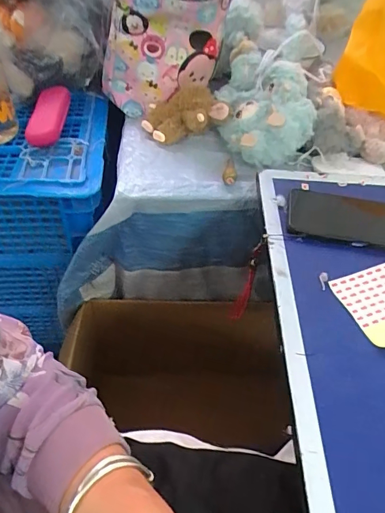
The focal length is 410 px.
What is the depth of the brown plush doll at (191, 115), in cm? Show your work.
Endpoints: (154, 140), (224, 102)
Actual size ≈ 13.2 cm
Size in the image = √((224 − 154)² + (140 − 102)²) = 80 px
Distance = focal length × actual size / size in the image = 410 × 13.2 / 80 = 67.7 cm
